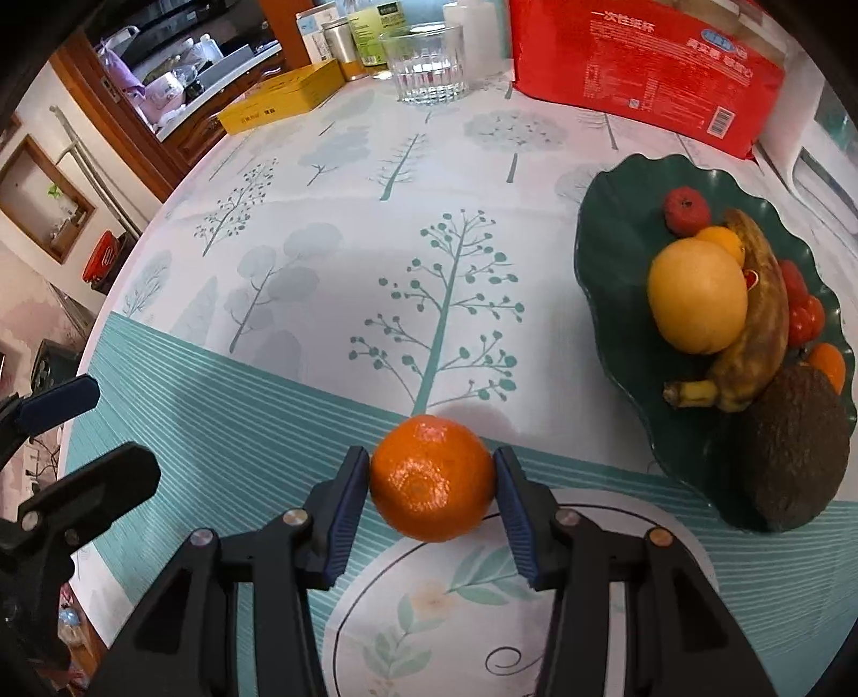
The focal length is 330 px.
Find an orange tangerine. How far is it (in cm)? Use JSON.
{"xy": [433, 479], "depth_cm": 9.9}
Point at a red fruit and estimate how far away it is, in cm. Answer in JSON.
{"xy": [687, 209], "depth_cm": 12.8}
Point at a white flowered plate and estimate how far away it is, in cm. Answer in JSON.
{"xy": [455, 601], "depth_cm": 11.4}
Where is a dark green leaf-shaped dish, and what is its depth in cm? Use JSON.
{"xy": [616, 225], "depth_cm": 14.4}
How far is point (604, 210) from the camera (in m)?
0.144
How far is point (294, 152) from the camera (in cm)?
25.8
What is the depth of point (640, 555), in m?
0.062
